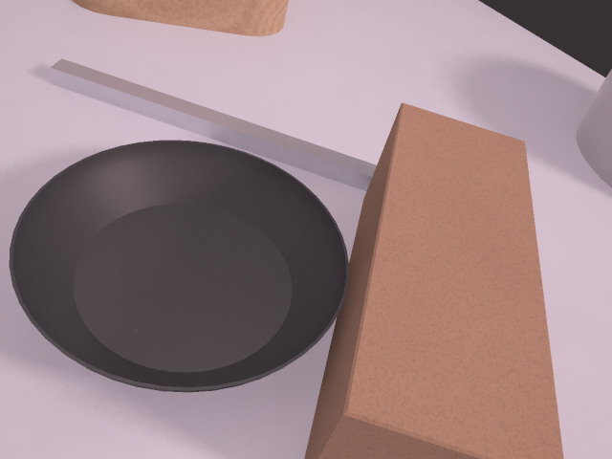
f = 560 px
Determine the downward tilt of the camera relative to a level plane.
Around 44 degrees.
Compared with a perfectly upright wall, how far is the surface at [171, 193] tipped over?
Around 47 degrees.
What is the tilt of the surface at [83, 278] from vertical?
Around 90 degrees.
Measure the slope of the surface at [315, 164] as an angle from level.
Around 90 degrees.
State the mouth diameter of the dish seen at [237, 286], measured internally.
Around 13 cm.
